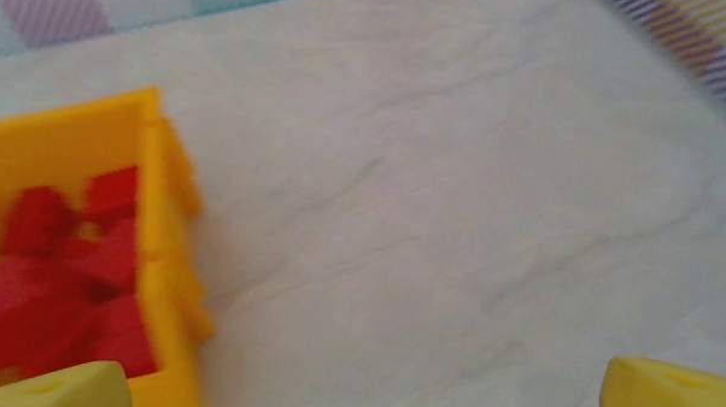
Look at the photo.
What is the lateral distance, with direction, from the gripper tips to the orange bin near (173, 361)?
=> Left 77 mm
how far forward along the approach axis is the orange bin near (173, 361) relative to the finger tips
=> 77 mm
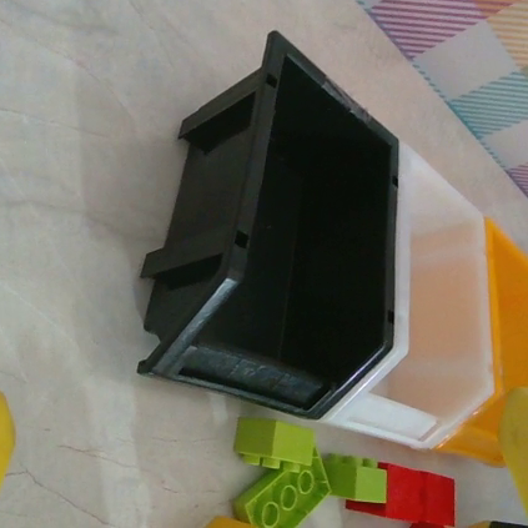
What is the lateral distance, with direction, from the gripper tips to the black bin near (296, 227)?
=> Right 32 mm
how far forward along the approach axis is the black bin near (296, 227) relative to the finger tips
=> 248 mm
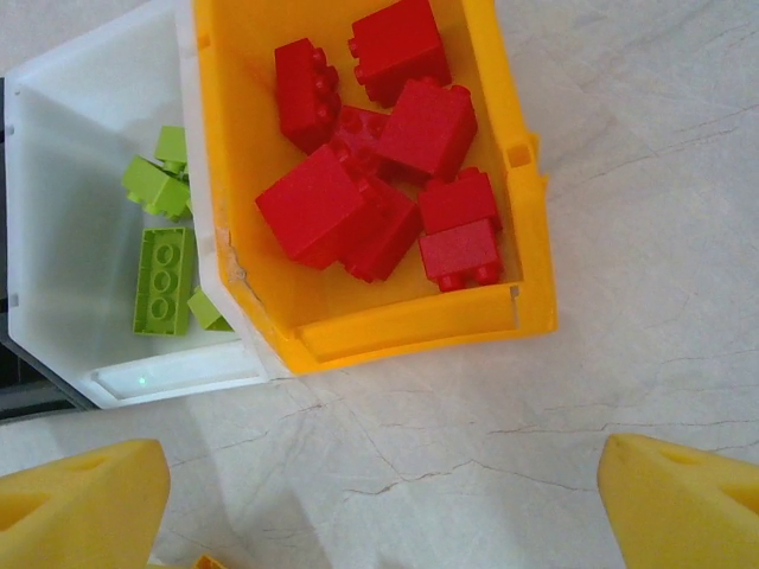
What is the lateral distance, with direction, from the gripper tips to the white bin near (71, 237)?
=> Left 165 mm
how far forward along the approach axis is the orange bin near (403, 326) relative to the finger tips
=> 99 mm
